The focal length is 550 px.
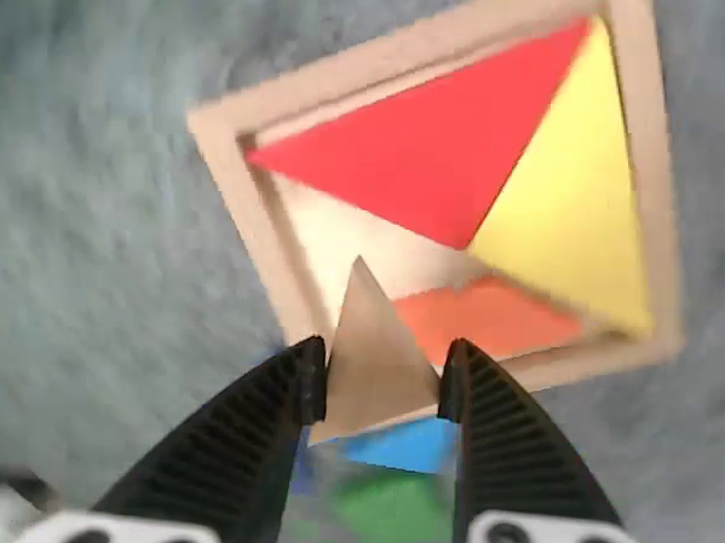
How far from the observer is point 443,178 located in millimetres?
164

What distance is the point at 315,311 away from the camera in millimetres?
187

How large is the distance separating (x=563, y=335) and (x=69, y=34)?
17.5cm

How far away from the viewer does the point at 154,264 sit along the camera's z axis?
0.589 feet

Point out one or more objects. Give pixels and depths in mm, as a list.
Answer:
- red triangle [437, 179]: 164 mm
- square wooden tray [230, 179]: 161 mm

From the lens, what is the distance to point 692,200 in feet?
0.583

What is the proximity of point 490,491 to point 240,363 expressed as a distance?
0.130m

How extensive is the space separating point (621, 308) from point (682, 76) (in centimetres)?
7.4

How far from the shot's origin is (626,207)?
0.172 m

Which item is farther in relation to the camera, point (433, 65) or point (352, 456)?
point (352, 456)

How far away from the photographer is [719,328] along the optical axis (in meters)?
0.200

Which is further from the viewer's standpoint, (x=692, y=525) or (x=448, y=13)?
(x=692, y=525)

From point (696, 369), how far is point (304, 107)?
172mm

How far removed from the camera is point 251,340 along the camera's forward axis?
0.194m

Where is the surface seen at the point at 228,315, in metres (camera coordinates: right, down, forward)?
(-0.046, 0.015, 0.189)

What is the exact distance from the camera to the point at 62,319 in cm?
18.8

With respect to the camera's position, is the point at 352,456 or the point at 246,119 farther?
the point at 352,456

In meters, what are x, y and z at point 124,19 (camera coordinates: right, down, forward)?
(-0.063, -0.067, 0.144)
